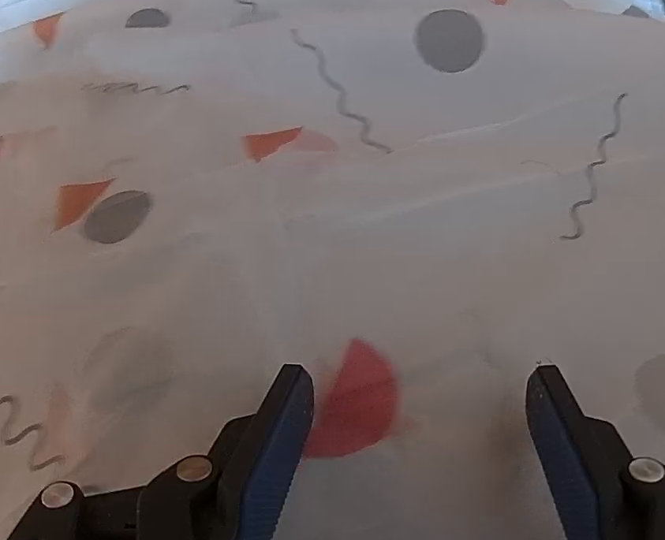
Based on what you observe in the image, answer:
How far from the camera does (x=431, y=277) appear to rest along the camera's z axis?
14.8 cm

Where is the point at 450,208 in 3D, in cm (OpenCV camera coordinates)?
(4.1, -2.2, 16.6)

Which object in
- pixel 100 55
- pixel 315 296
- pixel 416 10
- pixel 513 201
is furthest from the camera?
pixel 100 55

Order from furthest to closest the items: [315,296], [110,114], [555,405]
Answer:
[110,114] → [315,296] → [555,405]

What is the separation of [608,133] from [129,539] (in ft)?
0.71

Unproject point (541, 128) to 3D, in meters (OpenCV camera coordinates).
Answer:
(0.088, -0.061, 0.186)

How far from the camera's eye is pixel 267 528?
3.14 inches

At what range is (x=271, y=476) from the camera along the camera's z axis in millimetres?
88

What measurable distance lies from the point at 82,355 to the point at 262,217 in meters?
0.08

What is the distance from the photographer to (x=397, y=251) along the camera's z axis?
0.508 ft

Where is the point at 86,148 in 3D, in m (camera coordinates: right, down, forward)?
(-0.117, -0.054, 0.201)

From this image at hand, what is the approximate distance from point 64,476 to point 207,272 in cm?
7.8

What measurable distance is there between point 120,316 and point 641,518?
0.477 ft

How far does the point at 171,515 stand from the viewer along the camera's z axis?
0.07 metres

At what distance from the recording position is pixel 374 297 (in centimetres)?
14.4

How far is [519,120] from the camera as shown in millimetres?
190

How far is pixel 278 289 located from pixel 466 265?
0.06 m

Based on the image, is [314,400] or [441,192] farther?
[441,192]

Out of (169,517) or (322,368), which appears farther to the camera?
(322,368)

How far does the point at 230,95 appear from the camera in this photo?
8.62 inches

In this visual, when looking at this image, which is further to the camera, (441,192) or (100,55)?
(100,55)

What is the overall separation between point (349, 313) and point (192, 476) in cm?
7.4

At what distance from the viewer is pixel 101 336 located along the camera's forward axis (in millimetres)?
139
